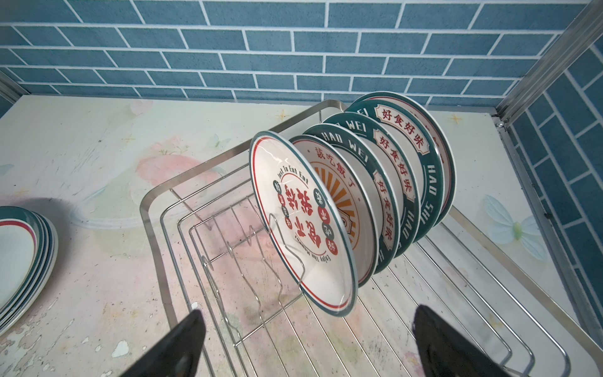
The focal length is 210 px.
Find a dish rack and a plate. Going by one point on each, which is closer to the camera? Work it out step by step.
Dish rack: pixel (271, 333), depth ≈ 29.3 cm
Plate: pixel (298, 208), depth ≈ 23.0 cm
Comparison: 23.0 < 29.3
Closer: plate
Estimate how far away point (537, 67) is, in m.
0.41
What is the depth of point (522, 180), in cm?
44.5
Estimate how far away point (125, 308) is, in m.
0.31
